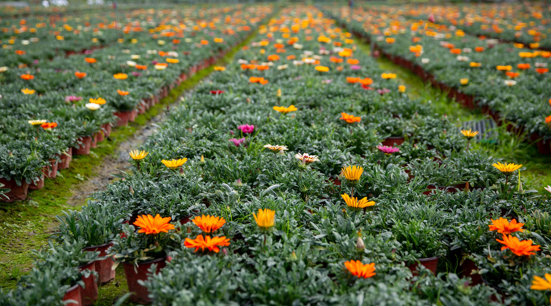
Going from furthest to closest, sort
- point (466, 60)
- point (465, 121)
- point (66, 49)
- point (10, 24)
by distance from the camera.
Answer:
1. point (10, 24)
2. point (66, 49)
3. point (466, 60)
4. point (465, 121)

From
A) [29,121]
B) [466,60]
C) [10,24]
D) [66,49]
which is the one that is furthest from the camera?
[10,24]

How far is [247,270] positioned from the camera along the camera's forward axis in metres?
1.73

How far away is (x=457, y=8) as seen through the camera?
1943cm

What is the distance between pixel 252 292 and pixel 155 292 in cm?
40

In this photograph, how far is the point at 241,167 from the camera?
2.62 m

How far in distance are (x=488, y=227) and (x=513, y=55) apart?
22.4 feet

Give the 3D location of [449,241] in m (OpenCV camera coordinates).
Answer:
(0.97, 0.50, 2.06)

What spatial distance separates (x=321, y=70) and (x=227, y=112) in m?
1.54

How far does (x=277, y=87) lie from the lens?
4.90 metres

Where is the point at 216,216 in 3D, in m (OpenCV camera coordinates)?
(-0.31, 0.34, 1.94)

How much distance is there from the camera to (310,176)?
2509 millimetres

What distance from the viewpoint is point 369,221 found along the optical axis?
2146mm

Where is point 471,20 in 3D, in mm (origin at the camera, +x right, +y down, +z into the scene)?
(7573, -5093, 14198)

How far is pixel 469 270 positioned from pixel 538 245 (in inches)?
13.6

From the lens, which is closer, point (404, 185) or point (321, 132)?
point (404, 185)

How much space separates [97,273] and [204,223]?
0.63 meters

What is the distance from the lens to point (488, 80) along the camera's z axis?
5426 mm

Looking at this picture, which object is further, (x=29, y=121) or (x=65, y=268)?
(x=29, y=121)

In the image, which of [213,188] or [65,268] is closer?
[65,268]

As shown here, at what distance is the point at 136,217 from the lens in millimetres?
2263

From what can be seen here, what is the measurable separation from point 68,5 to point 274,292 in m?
30.3

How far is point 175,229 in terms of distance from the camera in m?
1.97
